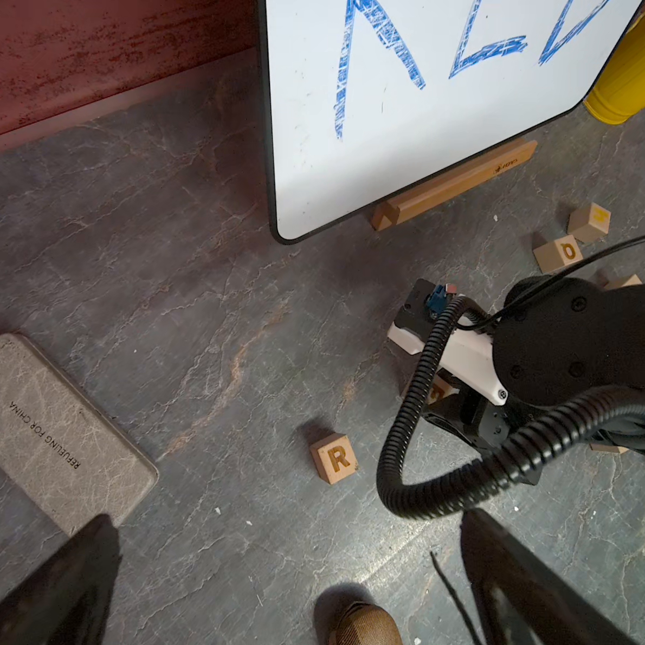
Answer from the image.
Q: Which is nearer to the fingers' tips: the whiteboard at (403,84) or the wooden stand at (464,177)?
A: whiteboard
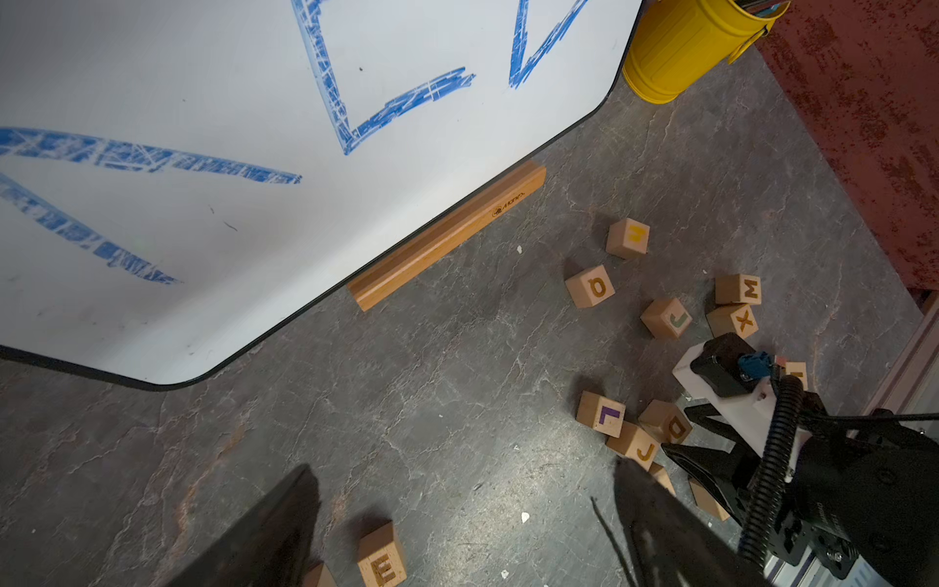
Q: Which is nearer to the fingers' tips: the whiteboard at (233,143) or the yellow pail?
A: whiteboard
